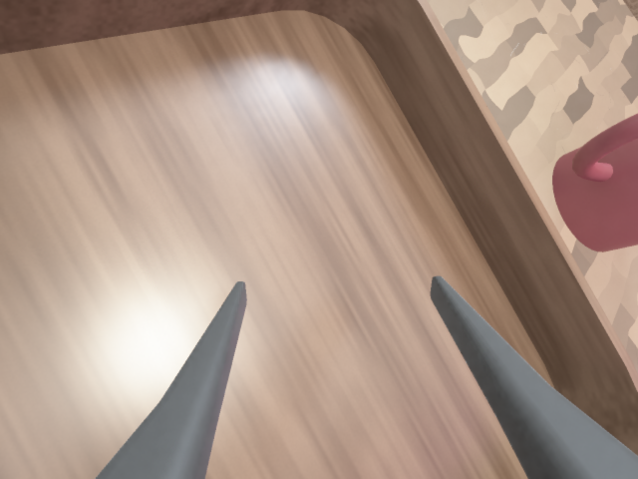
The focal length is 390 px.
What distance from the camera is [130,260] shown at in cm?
12.3

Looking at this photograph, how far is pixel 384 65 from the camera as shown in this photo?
188mm

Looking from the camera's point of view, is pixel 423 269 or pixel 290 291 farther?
pixel 423 269

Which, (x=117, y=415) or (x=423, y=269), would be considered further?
(x=423, y=269)

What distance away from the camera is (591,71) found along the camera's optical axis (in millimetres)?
292

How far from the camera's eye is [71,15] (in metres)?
0.122

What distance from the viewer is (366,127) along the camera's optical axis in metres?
0.179

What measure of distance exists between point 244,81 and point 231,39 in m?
0.019

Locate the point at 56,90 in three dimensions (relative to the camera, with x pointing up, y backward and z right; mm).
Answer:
(48, -126, -85)

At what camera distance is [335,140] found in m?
0.169

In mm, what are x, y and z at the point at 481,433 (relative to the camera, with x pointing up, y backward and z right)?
(-81, -163, 68)

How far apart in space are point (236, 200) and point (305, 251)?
0.032 metres

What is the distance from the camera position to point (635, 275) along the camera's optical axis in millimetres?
247

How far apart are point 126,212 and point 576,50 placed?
1.082 feet

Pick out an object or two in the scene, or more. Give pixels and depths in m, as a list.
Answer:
- tray (288, 204): 0.152 m

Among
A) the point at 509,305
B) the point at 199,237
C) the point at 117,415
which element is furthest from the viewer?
the point at 509,305

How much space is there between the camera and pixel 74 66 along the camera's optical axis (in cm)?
13.0

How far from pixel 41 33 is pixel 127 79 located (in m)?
0.026
